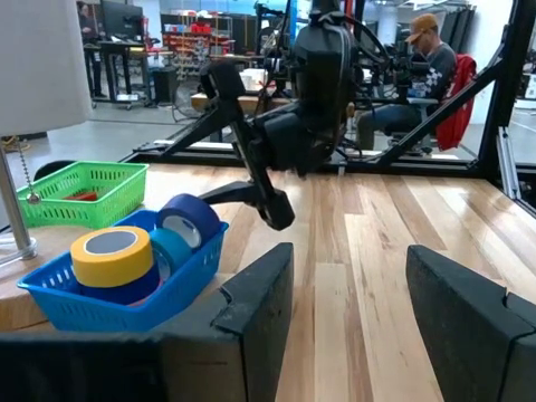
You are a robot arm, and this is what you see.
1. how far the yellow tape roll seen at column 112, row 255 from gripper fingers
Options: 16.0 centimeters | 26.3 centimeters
26.3 centimeters
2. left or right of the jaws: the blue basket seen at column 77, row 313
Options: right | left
left
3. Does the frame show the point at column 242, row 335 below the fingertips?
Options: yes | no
yes
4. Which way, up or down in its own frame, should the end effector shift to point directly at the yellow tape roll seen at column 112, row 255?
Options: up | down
down
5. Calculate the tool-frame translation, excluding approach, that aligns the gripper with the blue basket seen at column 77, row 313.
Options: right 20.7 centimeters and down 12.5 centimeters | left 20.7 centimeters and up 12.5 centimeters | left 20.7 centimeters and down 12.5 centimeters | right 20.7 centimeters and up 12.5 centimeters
left 20.7 centimeters and down 12.5 centimeters
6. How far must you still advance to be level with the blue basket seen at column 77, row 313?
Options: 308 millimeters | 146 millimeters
146 millimeters
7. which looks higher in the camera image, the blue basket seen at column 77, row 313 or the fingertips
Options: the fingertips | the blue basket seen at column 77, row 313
the fingertips
